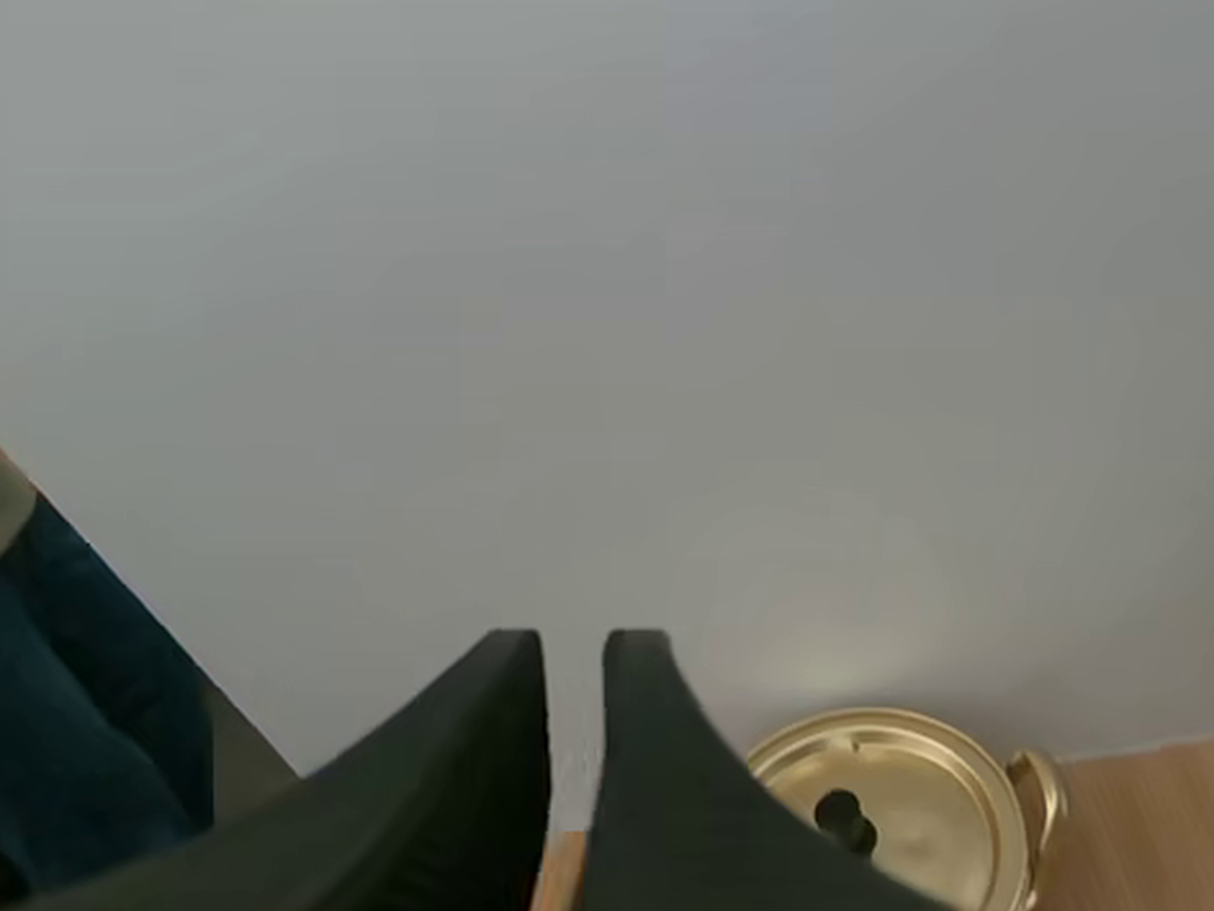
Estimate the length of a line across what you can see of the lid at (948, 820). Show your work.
Actual span ≈ 13.8 cm
Opposite edges: (802, 723), (1029, 874)
Apparent span = √((1029 - 802)² + (874 - 723)²) = 273 px
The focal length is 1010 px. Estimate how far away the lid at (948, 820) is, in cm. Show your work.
Depth = focal length × actual span / apparent span = 1010 × 13.8 / 273 = 51.1 cm
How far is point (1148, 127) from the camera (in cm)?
37.3
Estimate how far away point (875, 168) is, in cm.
38.6
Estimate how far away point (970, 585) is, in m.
0.512
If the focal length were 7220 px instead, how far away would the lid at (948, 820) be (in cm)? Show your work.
Depth = focal length × actual span / apparent span = 7220 × 13.8 / 273 = 365.0 cm
